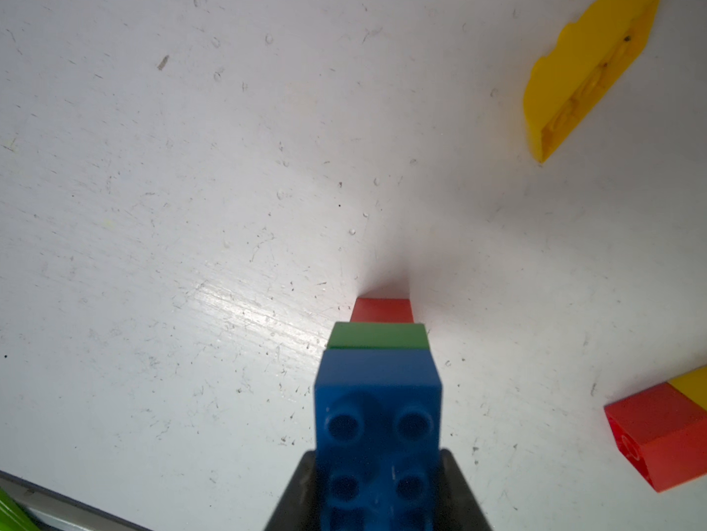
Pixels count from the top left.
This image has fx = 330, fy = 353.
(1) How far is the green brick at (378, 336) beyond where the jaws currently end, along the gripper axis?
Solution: 0.024 metres from the fingertips.
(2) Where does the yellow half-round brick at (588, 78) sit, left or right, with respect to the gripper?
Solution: Right!
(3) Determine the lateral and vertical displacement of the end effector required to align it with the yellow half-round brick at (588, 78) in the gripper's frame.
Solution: Move the gripper 0.086 metres right and 0.095 metres up.
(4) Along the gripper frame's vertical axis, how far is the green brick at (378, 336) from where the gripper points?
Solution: The TCP, moving up or down in gripper coordinates to center on the green brick at (378, 336), needs to go 0.025 metres up.
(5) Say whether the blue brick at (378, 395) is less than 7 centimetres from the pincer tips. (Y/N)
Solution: Y.
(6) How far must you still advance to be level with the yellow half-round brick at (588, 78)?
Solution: 0.095 metres ahead.
